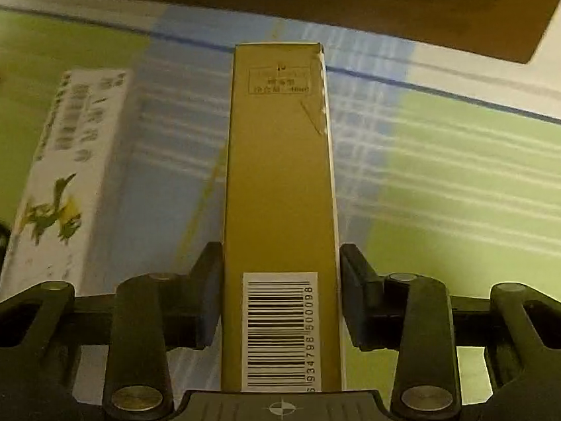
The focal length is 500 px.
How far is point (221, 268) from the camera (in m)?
0.120
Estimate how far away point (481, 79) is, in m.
0.254
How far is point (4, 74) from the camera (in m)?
0.273
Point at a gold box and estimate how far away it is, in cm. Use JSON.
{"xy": [280, 183], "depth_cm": 13.4}
